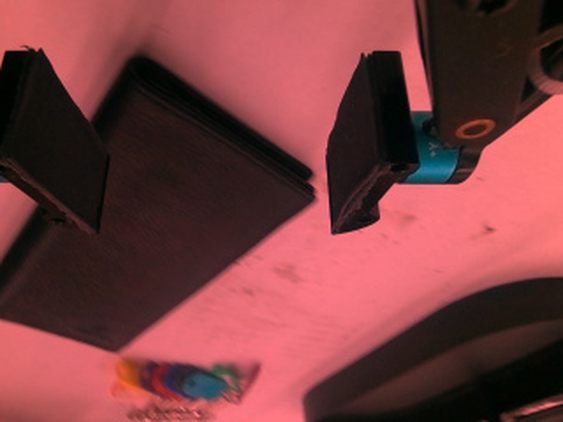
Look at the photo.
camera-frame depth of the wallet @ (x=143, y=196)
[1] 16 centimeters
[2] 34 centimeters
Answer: 1
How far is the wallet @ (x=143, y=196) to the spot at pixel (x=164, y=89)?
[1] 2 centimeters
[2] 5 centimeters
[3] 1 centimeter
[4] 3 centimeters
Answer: 2
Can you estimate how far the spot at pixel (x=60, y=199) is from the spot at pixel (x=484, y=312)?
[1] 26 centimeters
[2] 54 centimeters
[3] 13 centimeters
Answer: 1
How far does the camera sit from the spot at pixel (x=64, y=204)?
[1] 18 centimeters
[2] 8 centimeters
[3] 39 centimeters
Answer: 2
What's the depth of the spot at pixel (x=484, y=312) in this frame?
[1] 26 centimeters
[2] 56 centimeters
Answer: 1
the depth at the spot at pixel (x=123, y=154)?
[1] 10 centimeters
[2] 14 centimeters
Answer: 2
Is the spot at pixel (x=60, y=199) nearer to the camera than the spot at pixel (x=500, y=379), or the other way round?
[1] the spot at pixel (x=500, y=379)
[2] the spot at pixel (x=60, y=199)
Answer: 2
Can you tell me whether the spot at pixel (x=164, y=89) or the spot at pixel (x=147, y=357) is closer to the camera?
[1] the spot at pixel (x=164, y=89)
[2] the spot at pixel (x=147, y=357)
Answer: 1
